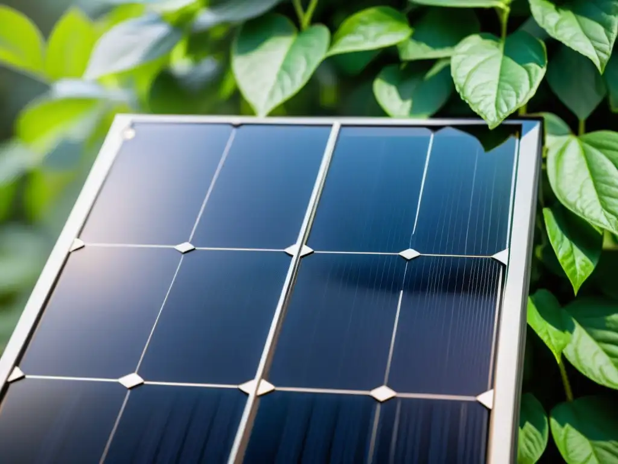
less depth (the dark blue solar cell near column 101, row 313 vs the green leaf near column 275, row 59): The dark blue solar cell
the green leaf near column 275, row 59 - width: 87 millimetres
3D dist the green leaf near column 275, row 59 to the dark blue solar cell near column 101, row 313: 355 millimetres
the dark blue solar cell near column 101, row 313 len: 150 millimetres
